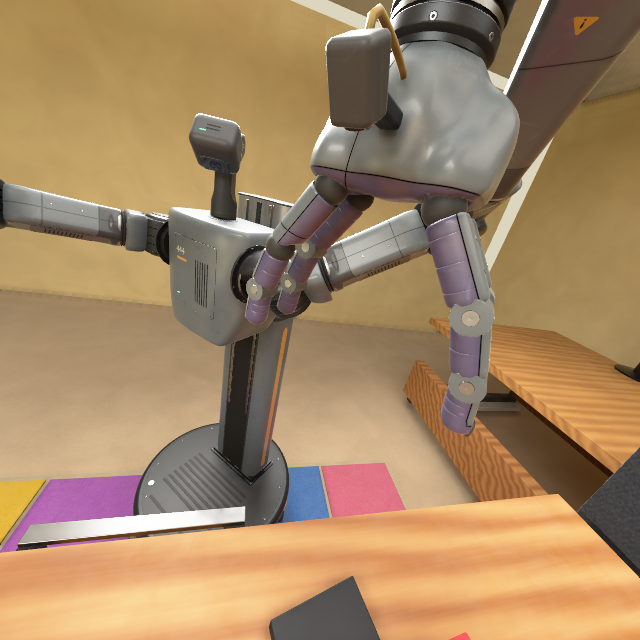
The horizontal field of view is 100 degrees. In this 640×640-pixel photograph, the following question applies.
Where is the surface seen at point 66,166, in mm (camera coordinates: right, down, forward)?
(-2118, -1283, 2239)

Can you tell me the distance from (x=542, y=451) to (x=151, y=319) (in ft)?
11.586

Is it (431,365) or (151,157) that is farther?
(431,365)

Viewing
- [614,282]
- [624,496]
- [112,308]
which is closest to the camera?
[624,496]

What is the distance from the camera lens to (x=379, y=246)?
1.659ft

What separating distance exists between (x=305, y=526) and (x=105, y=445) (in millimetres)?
1498

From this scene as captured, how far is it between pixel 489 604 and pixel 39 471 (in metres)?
1.773

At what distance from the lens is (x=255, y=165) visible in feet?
8.211

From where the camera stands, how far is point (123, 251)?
8.529 ft

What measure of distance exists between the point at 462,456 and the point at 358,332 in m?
1.898

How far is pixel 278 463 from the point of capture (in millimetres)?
1226

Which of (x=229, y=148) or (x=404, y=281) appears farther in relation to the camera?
(x=404, y=281)

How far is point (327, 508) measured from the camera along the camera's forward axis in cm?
132.4

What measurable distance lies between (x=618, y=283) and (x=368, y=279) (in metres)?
2.119

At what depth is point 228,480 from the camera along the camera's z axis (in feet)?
3.640

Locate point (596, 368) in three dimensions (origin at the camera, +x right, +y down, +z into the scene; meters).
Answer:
(1.766, 0.310, 1.711)

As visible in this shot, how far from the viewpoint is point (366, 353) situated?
9.421 feet

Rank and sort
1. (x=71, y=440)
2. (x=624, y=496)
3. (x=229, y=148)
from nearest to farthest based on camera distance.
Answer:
1. (x=229, y=148)
2. (x=624, y=496)
3. (x=71, y=440)

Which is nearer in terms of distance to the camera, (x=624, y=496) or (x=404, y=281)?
(x=624, y=496)

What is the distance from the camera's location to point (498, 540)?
479mm

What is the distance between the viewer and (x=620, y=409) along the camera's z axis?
128.5cm

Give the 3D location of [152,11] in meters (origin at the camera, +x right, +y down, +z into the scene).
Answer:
(-1.222, -2.250, 1.954)

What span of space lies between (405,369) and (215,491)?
2.119 meters
